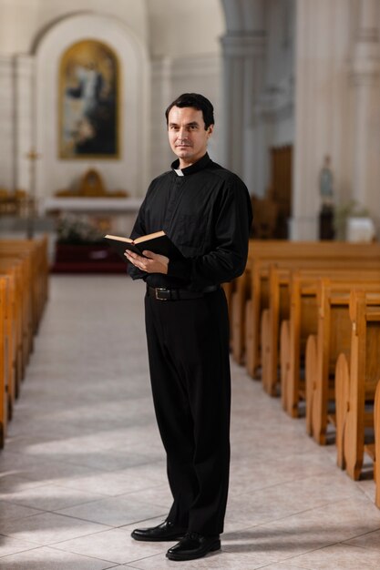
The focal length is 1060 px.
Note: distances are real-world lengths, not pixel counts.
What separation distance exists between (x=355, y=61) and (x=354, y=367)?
13.2m

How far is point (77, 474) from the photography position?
5805 millimetres

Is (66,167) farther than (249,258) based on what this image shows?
Yes

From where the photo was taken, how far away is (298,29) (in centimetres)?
1903

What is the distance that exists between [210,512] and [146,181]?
25.7 metres

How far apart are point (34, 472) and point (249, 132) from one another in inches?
782

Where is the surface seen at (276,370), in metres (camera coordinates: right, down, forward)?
(0.67, 0.66, 8.25)

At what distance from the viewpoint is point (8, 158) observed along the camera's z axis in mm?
29172

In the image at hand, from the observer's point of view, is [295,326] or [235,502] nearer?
[235,502]

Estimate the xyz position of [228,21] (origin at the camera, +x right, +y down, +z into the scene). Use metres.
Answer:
(0.88, -6.05, 24.42)

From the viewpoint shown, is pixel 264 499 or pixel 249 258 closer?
pixel 264 499

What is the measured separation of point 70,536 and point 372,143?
14.5 meters

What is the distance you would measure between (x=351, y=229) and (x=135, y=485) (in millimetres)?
12134

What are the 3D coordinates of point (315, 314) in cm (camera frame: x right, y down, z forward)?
(90, 21, 759)

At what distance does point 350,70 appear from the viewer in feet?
61.0

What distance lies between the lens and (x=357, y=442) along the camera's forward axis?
5.71 m

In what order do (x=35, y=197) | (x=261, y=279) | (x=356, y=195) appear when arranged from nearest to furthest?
(x=261, y=279), (x=356, y=195), (x=35, y=197)

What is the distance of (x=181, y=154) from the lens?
429 cm

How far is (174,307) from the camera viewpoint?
4320 millimetres

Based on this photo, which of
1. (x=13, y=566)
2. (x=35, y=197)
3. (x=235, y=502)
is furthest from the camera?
(x=35, y=197)

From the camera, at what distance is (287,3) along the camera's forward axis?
23.1 metres

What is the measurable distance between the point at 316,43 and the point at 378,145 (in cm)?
218

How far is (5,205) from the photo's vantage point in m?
27.2
